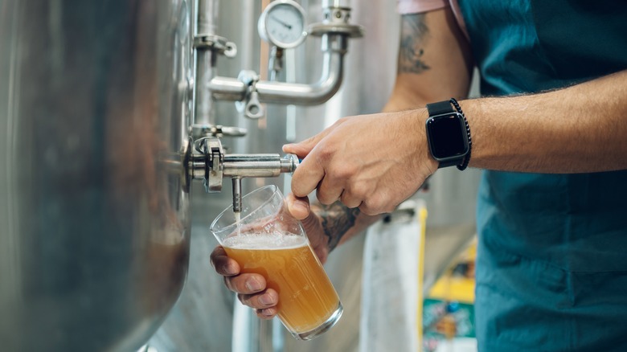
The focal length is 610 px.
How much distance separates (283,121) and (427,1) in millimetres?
375

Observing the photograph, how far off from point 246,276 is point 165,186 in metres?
0.18

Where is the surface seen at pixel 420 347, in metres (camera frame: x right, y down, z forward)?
(0.25, 0.41, 1.44)

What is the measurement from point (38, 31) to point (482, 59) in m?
0.70

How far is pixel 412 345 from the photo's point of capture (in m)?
1.38

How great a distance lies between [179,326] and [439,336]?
1649 mm

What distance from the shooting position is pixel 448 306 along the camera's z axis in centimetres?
233

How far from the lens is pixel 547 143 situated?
0.67 m

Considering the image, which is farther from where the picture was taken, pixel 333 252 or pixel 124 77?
pixel 333 252

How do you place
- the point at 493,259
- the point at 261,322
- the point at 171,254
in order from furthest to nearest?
the point at 261,322 → the point at 493,259 → the point at 171,254

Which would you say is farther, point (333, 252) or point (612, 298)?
point (333, 252)

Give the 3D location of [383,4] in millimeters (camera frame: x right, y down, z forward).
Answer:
(156, -382, 1354)

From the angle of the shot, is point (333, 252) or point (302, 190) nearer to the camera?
point (302, 190)

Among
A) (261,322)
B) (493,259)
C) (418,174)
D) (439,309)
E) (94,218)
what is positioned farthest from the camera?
(439,309)

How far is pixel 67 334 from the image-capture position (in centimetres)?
46

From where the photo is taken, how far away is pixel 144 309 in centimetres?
52

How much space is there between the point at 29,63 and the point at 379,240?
999 mm

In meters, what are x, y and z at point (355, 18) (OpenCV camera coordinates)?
(0.09, -0.34, 1.32)

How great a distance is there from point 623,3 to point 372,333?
845 millimetres

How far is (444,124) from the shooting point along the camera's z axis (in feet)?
2.16

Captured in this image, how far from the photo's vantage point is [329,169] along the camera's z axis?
2.12 feet

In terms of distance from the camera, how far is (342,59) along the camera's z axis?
46.3 inches

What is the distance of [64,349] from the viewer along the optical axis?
467 millimetres
